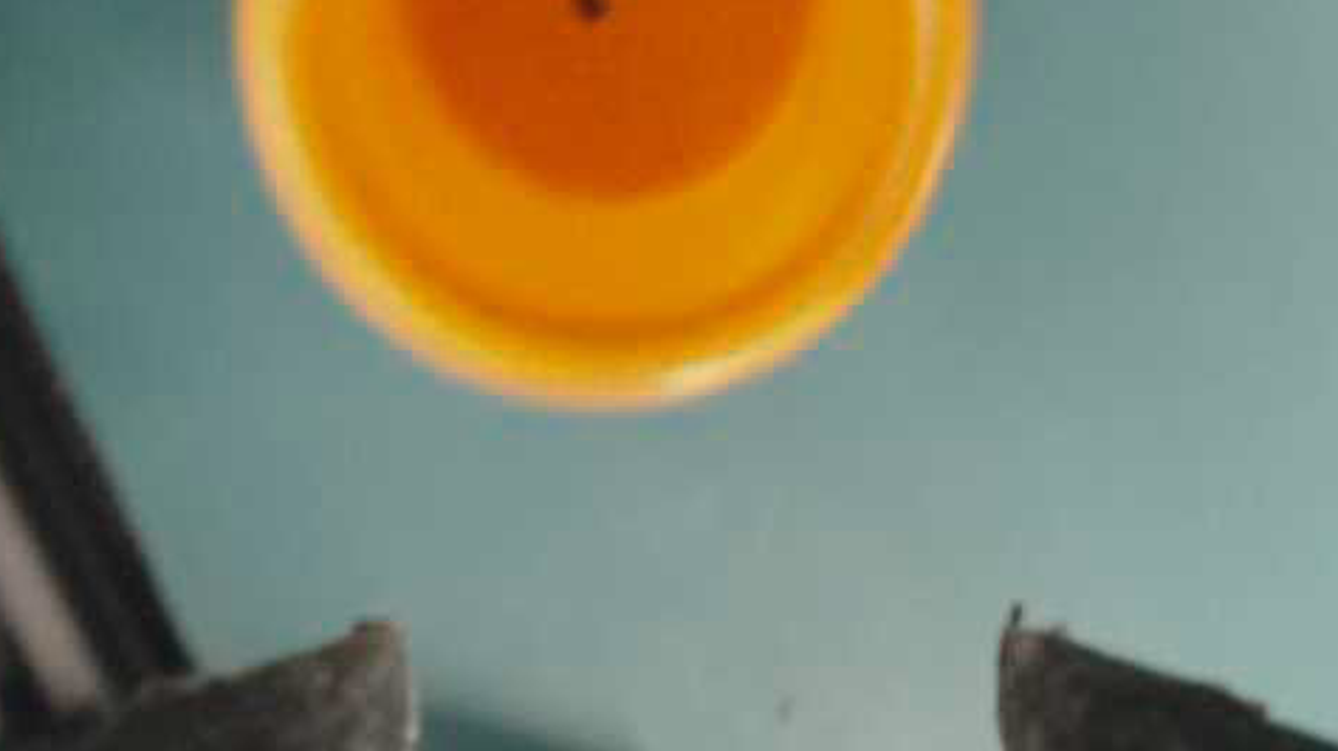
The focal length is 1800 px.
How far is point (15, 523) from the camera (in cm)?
21.1
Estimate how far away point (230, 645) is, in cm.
23.2
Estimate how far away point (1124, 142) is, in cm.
21.9
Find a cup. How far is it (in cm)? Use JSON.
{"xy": [602, 142], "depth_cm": 20.4}
